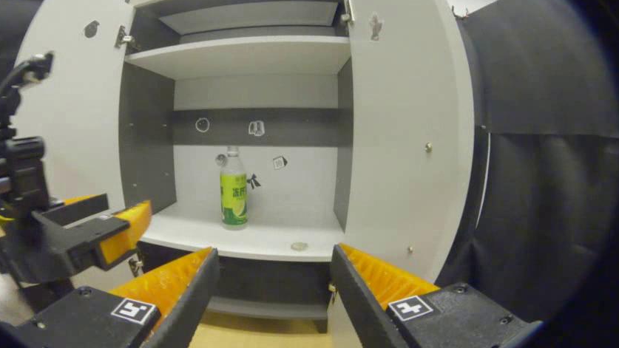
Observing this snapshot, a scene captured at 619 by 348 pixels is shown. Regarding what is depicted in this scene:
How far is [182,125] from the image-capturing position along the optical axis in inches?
24.83

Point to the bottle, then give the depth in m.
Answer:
[233, 192], 0.527 m

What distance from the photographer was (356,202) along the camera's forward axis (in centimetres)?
37.4

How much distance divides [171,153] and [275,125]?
1.100ft

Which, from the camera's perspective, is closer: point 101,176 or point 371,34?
point 371,34

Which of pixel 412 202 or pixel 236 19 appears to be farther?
pixel 236 19

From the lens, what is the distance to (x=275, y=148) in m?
0.663

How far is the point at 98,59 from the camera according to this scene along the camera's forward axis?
25.9cm

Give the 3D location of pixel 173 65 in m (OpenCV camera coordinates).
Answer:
(-0.322, -0.301, 0.450)

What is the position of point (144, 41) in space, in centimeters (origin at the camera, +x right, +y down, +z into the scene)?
(-39.3, -37.3, 39.1)

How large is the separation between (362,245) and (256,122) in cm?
47.8

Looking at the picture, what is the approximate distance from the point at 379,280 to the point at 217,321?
634 mm

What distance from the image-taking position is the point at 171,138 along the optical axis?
622 millimetres

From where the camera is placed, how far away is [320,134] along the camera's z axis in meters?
0.661

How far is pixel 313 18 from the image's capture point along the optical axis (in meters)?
0.533

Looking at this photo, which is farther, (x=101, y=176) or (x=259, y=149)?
(x=259, y=149)

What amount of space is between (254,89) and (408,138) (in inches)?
21.18

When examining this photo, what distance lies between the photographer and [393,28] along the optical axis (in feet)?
0.627
